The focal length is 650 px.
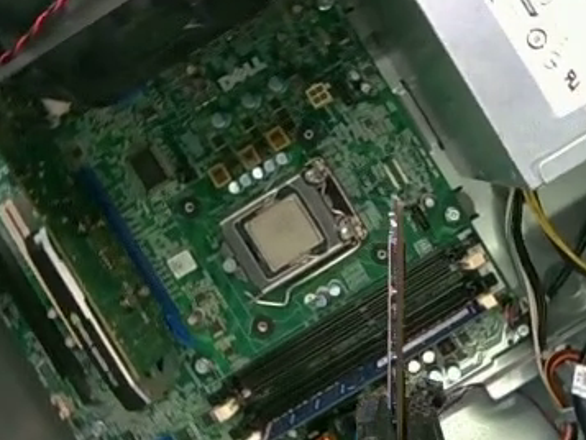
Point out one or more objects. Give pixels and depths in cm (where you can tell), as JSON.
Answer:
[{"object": "silver chip", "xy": [279, 240], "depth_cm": 34.6}, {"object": "ram", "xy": [394, 307]}]

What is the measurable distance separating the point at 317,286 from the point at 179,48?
0.144 m

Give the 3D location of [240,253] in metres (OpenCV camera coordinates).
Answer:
(-0.027, 0.017, 0.349)

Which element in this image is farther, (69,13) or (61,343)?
(61,343)

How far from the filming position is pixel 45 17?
202mm

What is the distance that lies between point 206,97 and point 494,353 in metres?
0.207

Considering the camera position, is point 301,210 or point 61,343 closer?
point 301,210

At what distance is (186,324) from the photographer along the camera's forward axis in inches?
14.18

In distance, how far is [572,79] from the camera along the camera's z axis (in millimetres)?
194

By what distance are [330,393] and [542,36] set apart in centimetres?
21.6

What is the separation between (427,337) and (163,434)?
15.2 cm

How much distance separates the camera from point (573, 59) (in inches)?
7.62

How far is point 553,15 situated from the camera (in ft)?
0.633

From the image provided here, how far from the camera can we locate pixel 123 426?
1.210 ft

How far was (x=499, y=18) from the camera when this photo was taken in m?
0.195

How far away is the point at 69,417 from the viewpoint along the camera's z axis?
0.370m

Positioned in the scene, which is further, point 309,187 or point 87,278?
point 309,187

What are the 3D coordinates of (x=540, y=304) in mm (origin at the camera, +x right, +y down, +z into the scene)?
(130, 44, 335)
